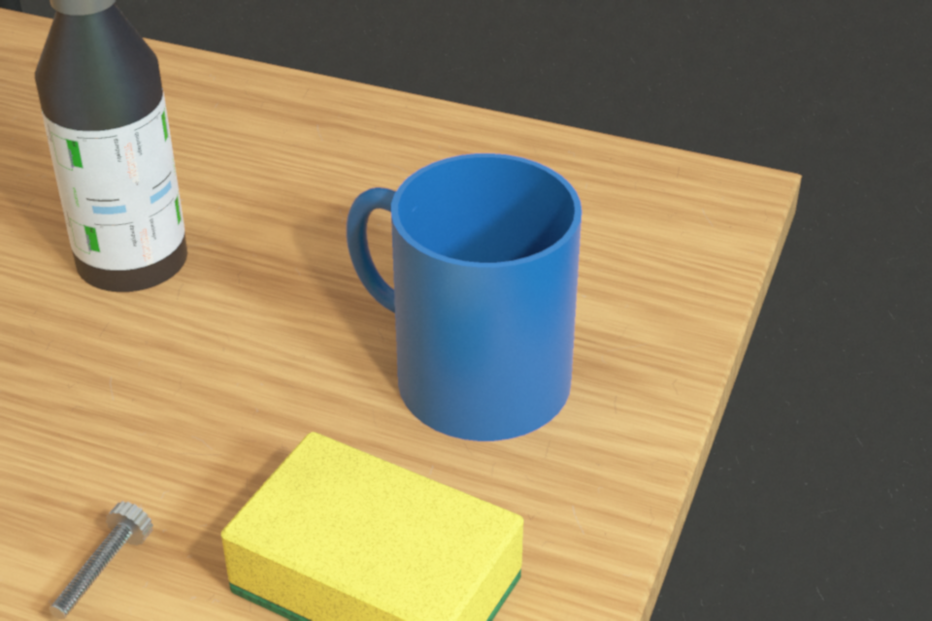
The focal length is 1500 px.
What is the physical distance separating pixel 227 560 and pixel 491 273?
0.159m

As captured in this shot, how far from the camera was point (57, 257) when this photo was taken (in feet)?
2.587

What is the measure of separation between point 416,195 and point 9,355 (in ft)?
0.723

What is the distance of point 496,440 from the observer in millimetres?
686

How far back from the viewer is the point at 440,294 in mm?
636

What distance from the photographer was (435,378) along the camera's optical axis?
67.0cm

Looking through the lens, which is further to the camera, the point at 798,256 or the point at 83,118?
the point at 798,256

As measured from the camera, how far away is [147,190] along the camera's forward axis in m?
0.734

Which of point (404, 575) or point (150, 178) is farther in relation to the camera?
point (150, 178)

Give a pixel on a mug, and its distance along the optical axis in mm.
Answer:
[473,314], 637 mm

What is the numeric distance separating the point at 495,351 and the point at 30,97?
404 mm

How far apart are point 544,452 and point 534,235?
101 mm

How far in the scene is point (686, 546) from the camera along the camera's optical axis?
1.556 metres

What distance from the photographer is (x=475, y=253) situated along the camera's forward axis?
716 millimetres

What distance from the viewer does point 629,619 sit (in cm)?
61.0

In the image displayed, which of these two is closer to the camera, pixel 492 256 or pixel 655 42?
pixel 492 256

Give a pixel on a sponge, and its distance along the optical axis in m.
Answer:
(369,542), 0.591 m

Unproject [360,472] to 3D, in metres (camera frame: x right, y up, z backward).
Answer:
(-0.044, -0.067, -0.620)

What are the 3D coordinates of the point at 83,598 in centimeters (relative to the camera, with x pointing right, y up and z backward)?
(-15.7, -11.8, -61.8)
